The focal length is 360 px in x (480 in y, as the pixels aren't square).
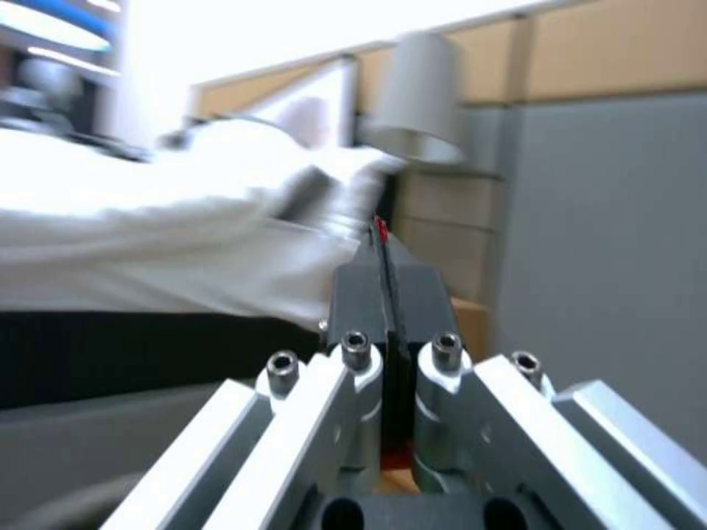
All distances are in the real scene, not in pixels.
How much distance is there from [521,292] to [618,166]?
344 millimetres

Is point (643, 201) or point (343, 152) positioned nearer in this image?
point (643, 201)

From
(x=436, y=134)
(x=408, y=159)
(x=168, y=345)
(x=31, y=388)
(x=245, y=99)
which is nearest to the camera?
(x=31, y=388)

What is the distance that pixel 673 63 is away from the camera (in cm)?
86.8

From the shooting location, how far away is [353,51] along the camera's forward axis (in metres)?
1.491

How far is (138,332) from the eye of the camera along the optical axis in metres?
0.729

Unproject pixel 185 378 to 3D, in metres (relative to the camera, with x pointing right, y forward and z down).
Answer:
(-0.382, 0.812, 0.194)

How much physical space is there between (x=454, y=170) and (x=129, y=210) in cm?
94.3

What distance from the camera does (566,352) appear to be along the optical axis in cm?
97.6

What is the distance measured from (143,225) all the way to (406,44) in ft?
2.574

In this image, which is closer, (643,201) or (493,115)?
(643,201)

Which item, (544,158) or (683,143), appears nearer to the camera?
(683,143)

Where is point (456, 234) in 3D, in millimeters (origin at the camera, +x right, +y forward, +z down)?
(336, 1186, -75)

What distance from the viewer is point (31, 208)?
54.3cm

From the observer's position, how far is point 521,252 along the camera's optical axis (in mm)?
1061

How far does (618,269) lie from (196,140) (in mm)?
1171

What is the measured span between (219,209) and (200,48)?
5.955ft

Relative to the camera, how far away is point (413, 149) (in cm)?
122.1

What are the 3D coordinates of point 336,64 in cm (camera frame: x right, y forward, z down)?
(-7.2, 149.3, -62.7)

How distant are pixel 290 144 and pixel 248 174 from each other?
240 millimetres

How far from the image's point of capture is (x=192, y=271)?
0.780 metres

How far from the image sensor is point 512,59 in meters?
1.108

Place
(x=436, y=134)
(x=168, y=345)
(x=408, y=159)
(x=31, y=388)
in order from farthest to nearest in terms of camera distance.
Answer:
(x=408, y=159) → (x=436, y=134) → (x=168, y=345) → (x=31, y=388)
